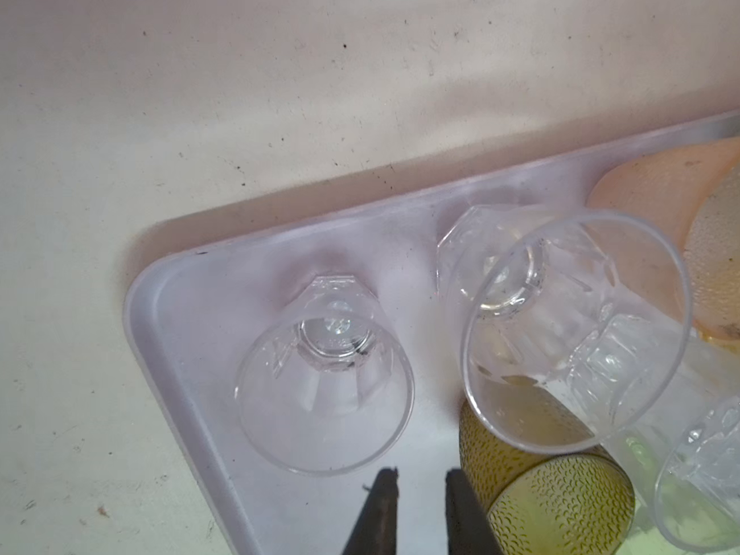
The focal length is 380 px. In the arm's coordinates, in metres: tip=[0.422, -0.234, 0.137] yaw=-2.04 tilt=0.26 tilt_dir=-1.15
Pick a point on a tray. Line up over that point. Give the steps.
Tray: at (203, 301)
Going straight down, the gripper lands at: (378, 317)
Error right in the picture ≈ -0.087 m
Error up in the picture ≈ 0.014 m
Picture right, in the arm's axes = (cos(yaw), sin(yaw)) = (cos(-2.04), sin(-2.04)) = (-0.452, -0.892)
Picture up, in the arm's axes = (-sin(yaw), cos(yaw)) = (0.892, -0.452)
Move = error right × picture right + error up × picture up = -0.087 × (-0.452, -0.892) + 0.014 × (0.892, -0.452) = (0.052, 0.071) m
Goal = tip + move = (0.422, -0.234) + (0.052, 0.071) = (0.474, -0.163) m
Length of the move = √(0.052² + 0.071²) = 0.088 m
Lined up before the move (within 0.02 m)? 0.088 ≥ 0.02, so no
